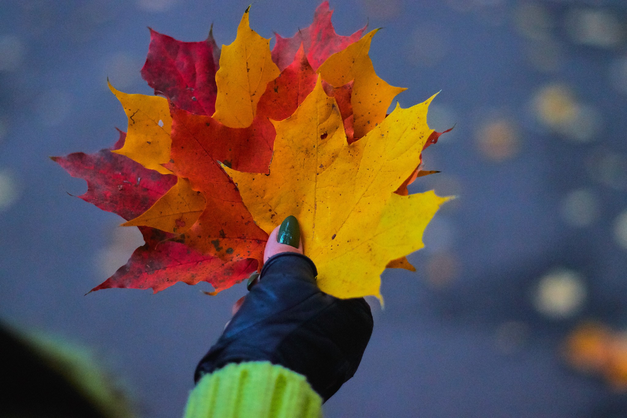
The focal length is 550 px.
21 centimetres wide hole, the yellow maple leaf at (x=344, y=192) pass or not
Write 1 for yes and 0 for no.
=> 1
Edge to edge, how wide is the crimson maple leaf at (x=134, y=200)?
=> 12 centimetres
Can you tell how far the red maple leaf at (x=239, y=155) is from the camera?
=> 34 centimetres
